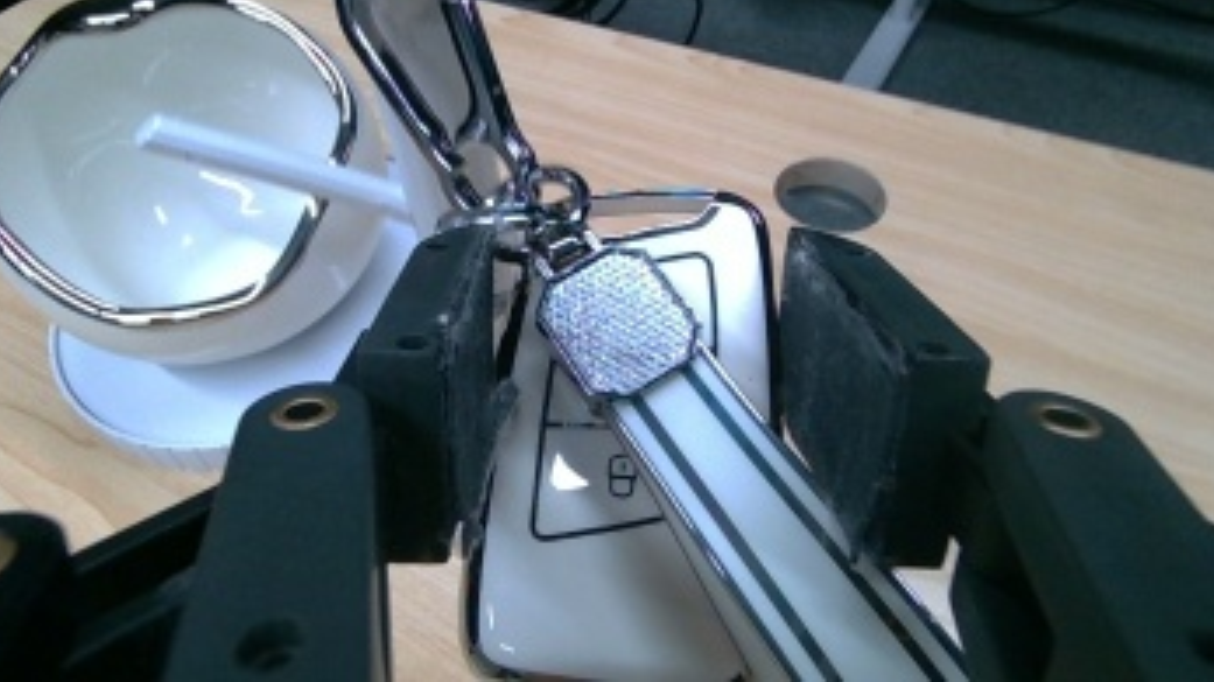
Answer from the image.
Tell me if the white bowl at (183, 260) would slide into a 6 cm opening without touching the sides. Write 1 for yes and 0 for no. 0
